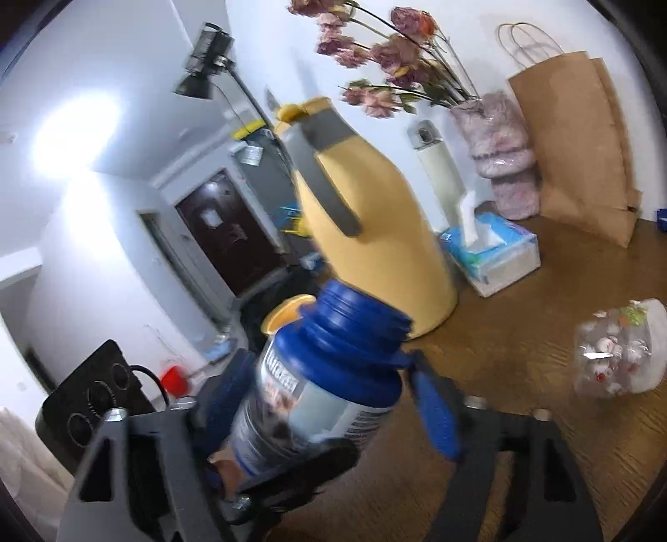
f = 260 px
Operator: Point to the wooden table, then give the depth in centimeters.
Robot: (542, 334), 19 cm
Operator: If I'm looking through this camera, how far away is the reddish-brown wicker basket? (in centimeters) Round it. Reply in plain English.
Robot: No reddish-brown wicker basket in view, so I can't say.
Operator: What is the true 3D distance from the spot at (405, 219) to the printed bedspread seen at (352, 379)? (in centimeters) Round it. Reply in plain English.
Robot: I don't see a printed bedspread.
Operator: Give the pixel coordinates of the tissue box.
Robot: (492, 254)
